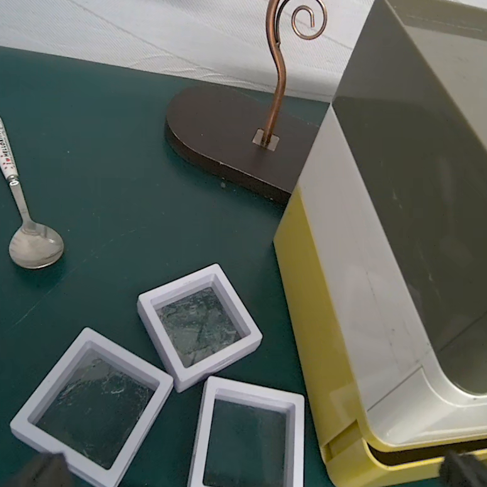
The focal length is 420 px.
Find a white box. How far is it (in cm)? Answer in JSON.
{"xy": [209, 278], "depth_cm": 33.1}
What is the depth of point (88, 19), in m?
0.465
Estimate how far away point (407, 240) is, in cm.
21.3
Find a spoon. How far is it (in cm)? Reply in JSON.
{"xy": [38, 246], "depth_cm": 31.1}
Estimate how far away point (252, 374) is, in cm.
31.0
